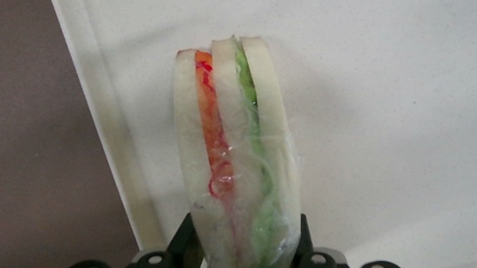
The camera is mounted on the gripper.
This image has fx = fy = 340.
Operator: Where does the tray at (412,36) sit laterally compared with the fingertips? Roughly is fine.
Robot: 9 cm right.
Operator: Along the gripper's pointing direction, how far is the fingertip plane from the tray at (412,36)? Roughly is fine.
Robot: 4 cm.
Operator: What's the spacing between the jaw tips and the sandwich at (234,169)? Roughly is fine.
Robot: 5 cm.
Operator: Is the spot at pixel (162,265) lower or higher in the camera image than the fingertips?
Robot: Lower.
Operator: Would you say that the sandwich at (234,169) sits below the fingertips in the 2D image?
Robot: No.
